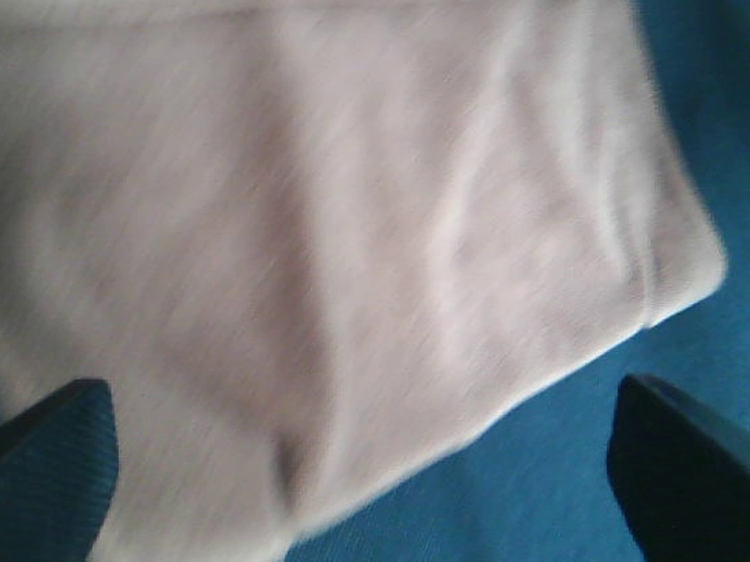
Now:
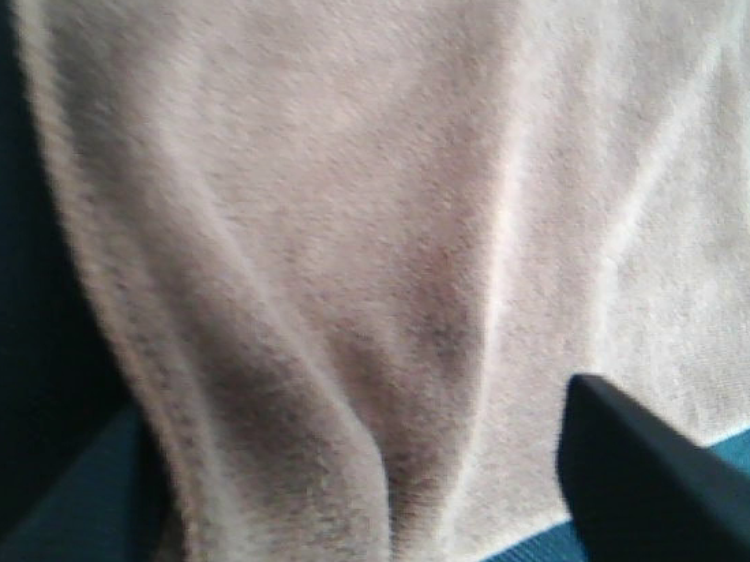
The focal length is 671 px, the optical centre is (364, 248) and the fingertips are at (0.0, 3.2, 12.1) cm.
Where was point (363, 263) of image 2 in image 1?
[217, 314]
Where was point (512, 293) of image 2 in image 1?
[355, 296]
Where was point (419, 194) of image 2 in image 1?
[252, 251]
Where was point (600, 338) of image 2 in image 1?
[447, 312]
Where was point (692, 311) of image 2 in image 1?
[536, 268]
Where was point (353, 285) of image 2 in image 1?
[212, 332]
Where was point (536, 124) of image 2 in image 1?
[345, 167]
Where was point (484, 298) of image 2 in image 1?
[329, 307]
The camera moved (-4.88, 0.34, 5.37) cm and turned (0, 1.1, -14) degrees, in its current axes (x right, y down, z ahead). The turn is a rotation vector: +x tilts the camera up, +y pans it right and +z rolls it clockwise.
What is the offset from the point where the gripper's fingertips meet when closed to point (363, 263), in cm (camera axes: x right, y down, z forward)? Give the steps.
Same point in image 1: (217, 314)
Lens distortion: small
Corrected for the turn = (217, 314) rotated by (0, -1.1, 14) degrees = (192, 275)
Shift in x = 192 - 363 = -171 px
Pixels from centre = 192 - 364 = -172 px
Depth = (focal length × move right - pixels from centre × move ahead) / shift = (671 × (-4.88) - (-172) × 5.37) / (-171) = (-3274.48 - (-923.64)) / (-171) = -2350.84 / (-171) = 13.7 cm
Right of the camera = (x - centre x) × depth / focal length = (363 - 364) × 13.7 / 671 = 0.0 cm
Down from the camera = (y - centre y) × depth / focal length = (263 - 248) × 13.7 / 671 = 0.3 cm
From the fingertips = (right, down, depth) - fingertips = (0.0, 0.3, 13.7) - (0.0, 3.2, 12.1) = (0.0, -2.9, 1.6) cm
Between the fingers? no
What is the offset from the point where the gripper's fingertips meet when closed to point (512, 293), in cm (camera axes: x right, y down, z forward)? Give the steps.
Same point in image 1: (355, 296)
Lens distortion: small
Corrected for the turn = (355, 296) rotated by (0, -1.1, 14) degrees = (331, 291)
Shift in x = 331 - 512 = -181 px
Pixels from centre = 331 - 364 = -33 px
Depth = (focal length × move right - pixels from centre × move ahead) / shift = (671 × (-4.88) - (-33) × 5.37) / (-181) = (-3274.48 - (-177.21)) / (-181) = -3097.27 / (-181) = 17.1 cm
Right of the camera = (x - centre x) × depth / focal length = (512 - 364) × 17.1 / 671 = 3.8 cm
Down from the camera = (y - centre y) × depth / focal length = (293 - 248) × 17.1 / 671 = 1.1 cm
From the fingertips = (right, down, depth) - fingertips = (3.8, 1.1, 17.1) - (0.0, 3.2, 12.1) = (3.8, -2.1, 5.0) cm
Between the fingers? no
